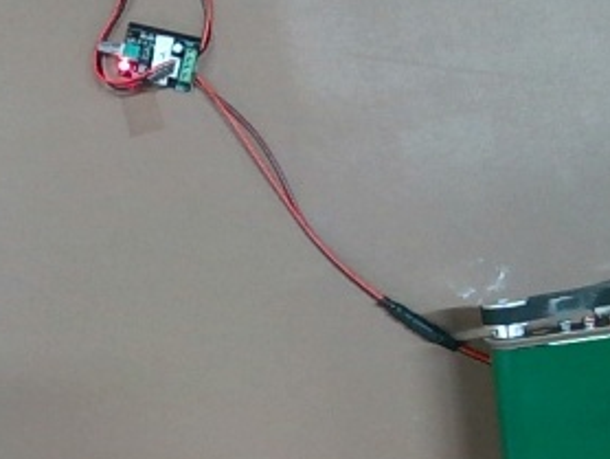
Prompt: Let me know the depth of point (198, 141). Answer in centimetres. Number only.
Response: 56.6

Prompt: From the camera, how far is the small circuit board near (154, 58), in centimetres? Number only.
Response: 55.2

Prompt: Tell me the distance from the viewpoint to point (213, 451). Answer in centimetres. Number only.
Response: 56.9

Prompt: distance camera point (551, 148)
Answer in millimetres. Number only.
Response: 585

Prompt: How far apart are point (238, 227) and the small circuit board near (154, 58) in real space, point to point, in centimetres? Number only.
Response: 12.2

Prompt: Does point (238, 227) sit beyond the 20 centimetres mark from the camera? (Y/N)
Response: Y

